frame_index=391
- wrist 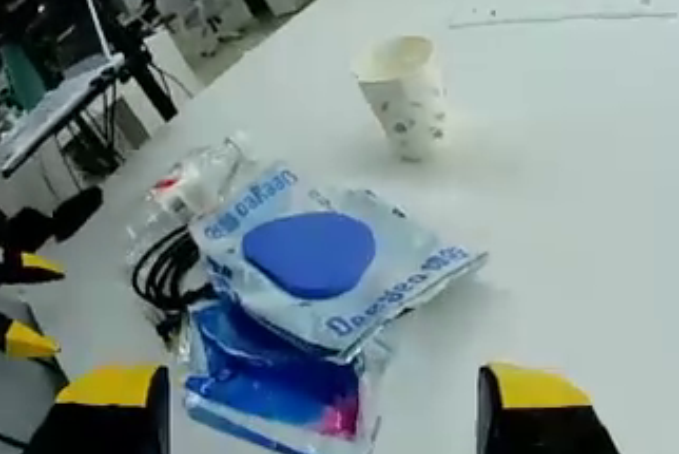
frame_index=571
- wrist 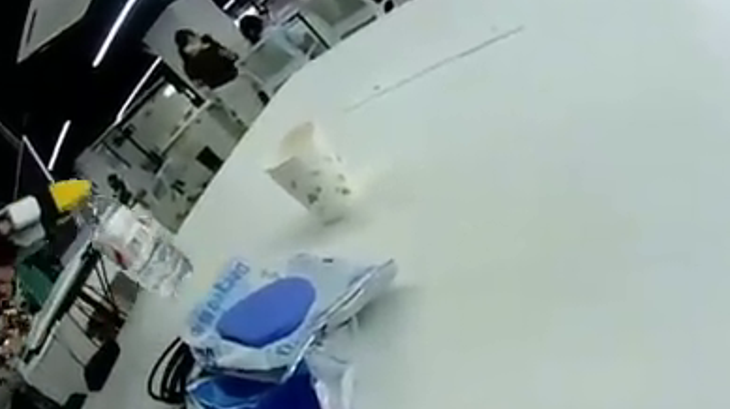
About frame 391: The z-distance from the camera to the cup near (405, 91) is 306 mm.
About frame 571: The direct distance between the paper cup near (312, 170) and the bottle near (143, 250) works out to 190 mm.
